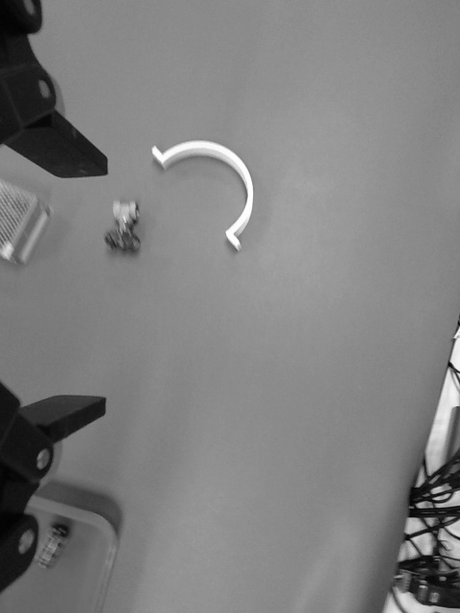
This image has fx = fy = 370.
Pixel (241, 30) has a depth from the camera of 59.9cm.
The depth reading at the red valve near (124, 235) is 53.0cm.
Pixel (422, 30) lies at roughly 59.1cm from the camera.
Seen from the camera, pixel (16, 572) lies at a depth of 9.3cm.
